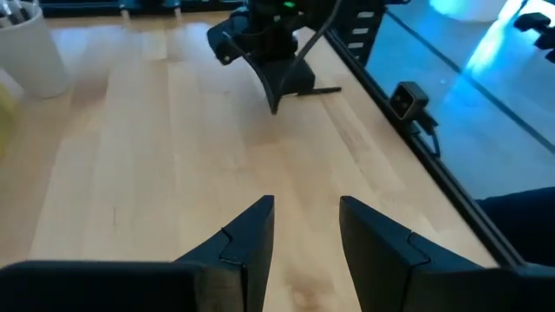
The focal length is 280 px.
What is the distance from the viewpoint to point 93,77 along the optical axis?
458mm

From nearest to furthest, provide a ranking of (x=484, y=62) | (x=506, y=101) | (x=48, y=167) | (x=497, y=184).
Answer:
(x=48, y=167), (x=497, y=184), (x=506, y=101), (x=484, y=62)

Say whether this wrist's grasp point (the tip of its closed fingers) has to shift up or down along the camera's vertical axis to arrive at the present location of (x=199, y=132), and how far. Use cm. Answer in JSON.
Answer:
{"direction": "up", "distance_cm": 5.7}

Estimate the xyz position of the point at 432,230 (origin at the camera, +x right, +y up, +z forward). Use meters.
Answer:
(0.179, -0.084, 0.328)

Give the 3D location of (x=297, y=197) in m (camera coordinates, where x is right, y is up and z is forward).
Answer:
(0.021, -0.047, 0.341)

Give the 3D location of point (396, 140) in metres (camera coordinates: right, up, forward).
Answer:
(0.175, 0.027, 0.421)

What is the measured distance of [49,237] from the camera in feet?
0.94

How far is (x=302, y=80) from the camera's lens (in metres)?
0.36

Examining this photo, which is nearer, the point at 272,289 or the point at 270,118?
the point at 272,289

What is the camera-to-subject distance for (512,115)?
6.497 feet

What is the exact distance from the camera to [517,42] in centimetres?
274.0

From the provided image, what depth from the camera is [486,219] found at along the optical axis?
338 millimetres

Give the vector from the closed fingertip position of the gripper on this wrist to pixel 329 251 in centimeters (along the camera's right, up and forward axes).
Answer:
(4.3, -8.1, 19.1)

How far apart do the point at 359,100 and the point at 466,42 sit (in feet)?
9.66

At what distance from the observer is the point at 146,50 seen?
0.52 metres

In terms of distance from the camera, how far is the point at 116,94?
17.18 inches

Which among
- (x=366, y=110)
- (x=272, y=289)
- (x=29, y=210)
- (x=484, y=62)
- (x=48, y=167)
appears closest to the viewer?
(x=272, y=289)

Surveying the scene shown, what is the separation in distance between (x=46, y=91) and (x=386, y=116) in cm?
52.1

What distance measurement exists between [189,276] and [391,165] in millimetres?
390

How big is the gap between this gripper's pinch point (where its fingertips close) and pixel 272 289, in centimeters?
19.6

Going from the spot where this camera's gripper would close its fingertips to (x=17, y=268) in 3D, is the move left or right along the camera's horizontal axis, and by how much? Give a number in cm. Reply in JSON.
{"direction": "left", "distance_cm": 4.3}

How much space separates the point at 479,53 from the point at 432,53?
47.8cm

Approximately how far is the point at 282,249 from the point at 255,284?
237 millimetres

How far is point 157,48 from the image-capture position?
1.733 ft

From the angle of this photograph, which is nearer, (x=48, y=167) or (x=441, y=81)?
(x=48, y=167)

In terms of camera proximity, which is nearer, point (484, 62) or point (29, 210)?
point (29, 210)

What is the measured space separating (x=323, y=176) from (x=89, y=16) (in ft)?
1.98
